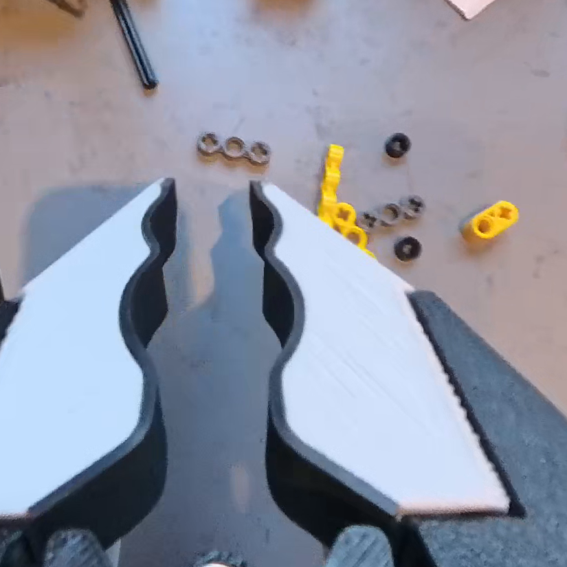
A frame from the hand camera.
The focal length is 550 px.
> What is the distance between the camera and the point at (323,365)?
8.5 cm
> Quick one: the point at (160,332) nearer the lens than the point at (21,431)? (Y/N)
N
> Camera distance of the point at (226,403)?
16.3 cm
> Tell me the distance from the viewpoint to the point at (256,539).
16.0 cm
